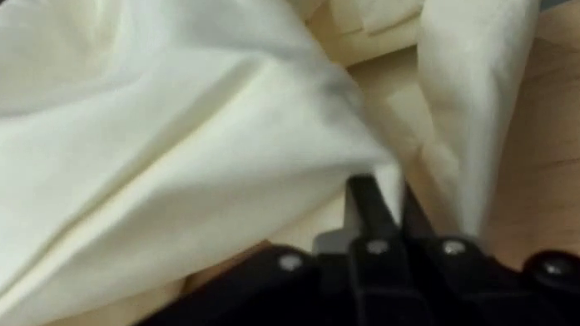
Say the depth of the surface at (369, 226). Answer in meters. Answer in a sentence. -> The camera's distance to the surface at (369, 226) comes out to 0.139 m.
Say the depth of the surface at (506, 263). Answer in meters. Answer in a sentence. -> The camera's distance to the surface at (506, 263) comes out to 0.236 m.
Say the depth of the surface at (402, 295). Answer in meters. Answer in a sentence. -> The camera's distance to the surface at (402, 295) comes out to 0.103 m.
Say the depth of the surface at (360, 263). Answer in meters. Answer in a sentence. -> The camera's distance to the surface at (360, 263) comes out to 0.121 m.
